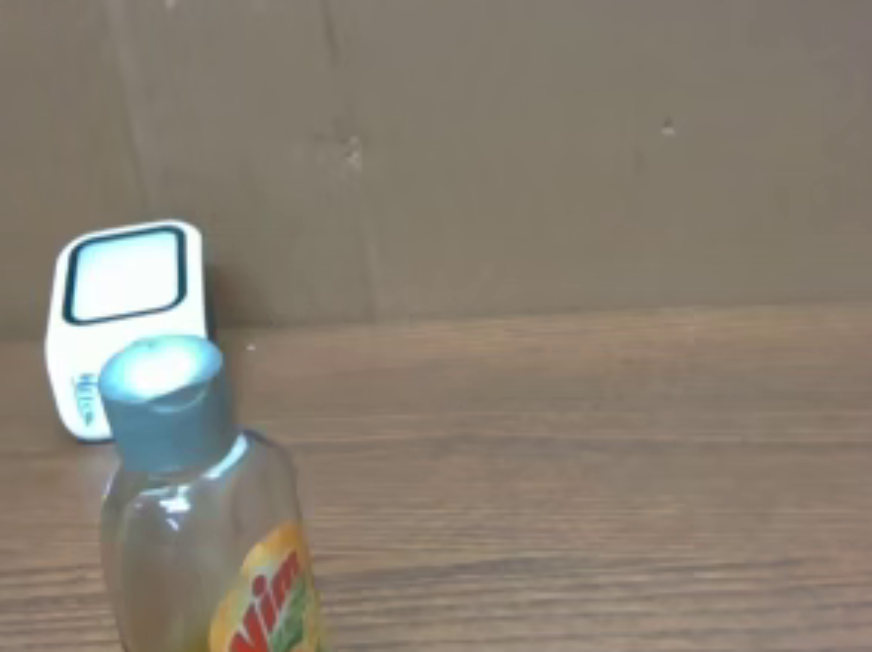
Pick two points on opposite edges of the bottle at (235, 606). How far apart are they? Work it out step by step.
Actual span ≈ 5.3 cm
Endpoints: (120, 633), (316, 588)
Span in the image = √((316 − 120)² + (633 − 588)²) = 201 px
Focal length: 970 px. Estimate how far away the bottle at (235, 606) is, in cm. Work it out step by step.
Distance = focal length × actual span ÷ span in the image = 970 × 5.3 ÷ 201 = 25.6 cm
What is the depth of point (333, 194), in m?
0.628
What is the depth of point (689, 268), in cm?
60.1
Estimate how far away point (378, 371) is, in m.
0.586
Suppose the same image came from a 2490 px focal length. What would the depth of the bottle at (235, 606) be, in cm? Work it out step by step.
Distance = focal length × actual span ÷ span in the image = 2490 × 5.3 ÷ 201 = 65.7 cm
